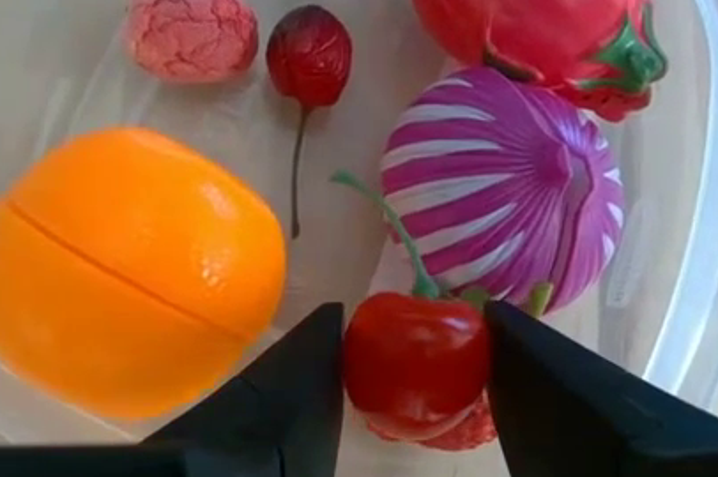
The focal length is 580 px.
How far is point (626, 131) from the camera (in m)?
0.179
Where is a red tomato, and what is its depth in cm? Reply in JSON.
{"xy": [416, 340], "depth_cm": 9.1}
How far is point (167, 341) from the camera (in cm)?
9.3
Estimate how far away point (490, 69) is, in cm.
12.9
